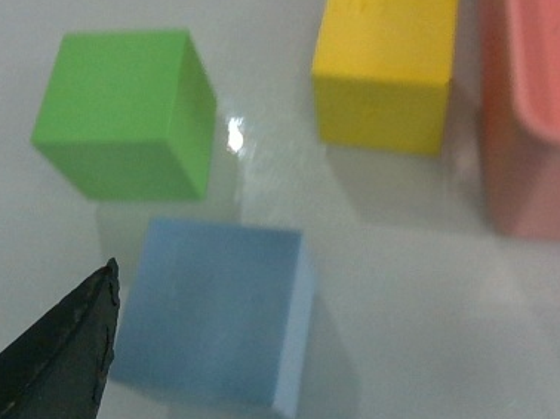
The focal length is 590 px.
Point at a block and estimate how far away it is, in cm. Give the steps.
Pixel: (384, 54)
Edges: (315, 53), (450, 67)
Apparent size = √((450 − 315)² + (67 − 53)²) = 136 px
Actual size ≈ 5.8 cm
Depth = focal length × actual size ÷ apparent size = 590 × 5.8 ÷ 136 = 25.2 cm
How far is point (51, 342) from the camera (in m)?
0.079
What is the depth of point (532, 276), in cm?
26.5
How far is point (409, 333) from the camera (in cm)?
25.9
